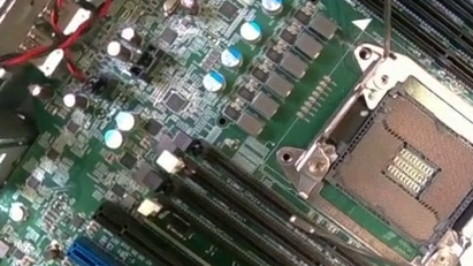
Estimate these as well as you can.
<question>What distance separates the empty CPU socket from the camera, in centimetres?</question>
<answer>20</answer>
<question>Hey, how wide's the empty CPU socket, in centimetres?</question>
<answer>6</answer>
